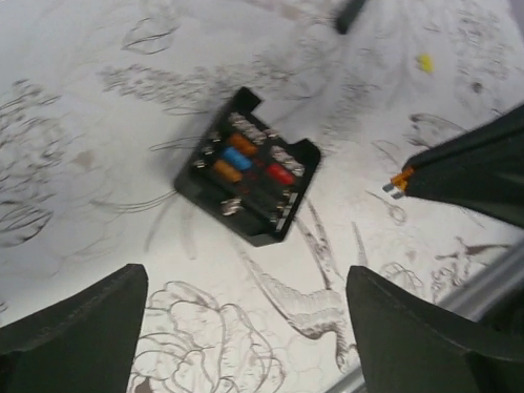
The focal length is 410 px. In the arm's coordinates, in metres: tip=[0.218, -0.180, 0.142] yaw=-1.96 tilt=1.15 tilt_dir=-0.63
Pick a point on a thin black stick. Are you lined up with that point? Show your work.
Thin black stick: pixel (355, 6)
Spot straight below the gripper: (138, 290)
Offset right in the image ≈ 0.197 m
Offset up in the image ≈ 0.286 m
Image right, in the arm's axes = (cos(yaw), sin(yaw)) = (cos(-1.96), sin(-1.96)) = (-0.379, -0.925)
Image up, in the arm's axes = (-sin(yaw), cos(yaw)) = (0.925, -0.379)
Move = offset right × image right + offset up × image up = 0.197 × (-0.379, -0.925) + 0.286 × (0.925, -0.379) = (0.190, -0.291) m
New position = tip + move = (0.218, -0.180) + (0.190, -0.291) = (0.408, -0.471) m
Distance to move = √(0.190² + (-0.291)²) = 0.348 m
Lined up (within 0.02 m)? 0.348 ≥ 0.02, so no
